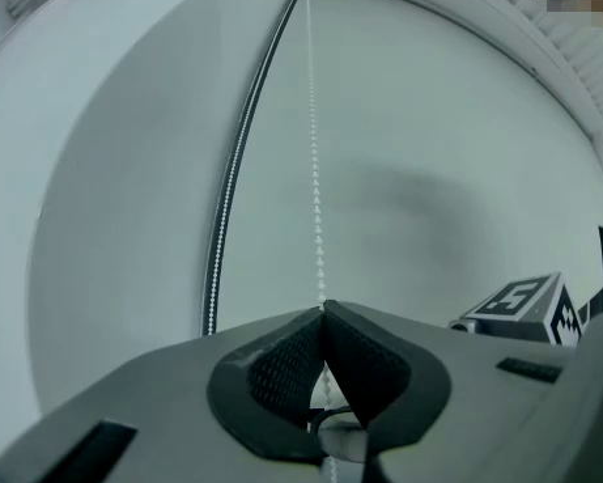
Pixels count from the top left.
Question: What's the distance from my viewpoint to the point at 421,170? Tell me briefly.
Answer: Roughly 11.6in from the viewpoint.

Question: i need the depth for the point at 500,178
Answer in a sentence.
Answer: The camera is 12.0in from the point at 500,178.

Question: How far into the scene is the point at 340,183, counting from the camera? Answer in a sentence.
Answer: I'd say 11.1in.

Question: Depth estimate for the point at 404,246, please. Tell me briefly.
Answer: Somewhere near 10.9in.

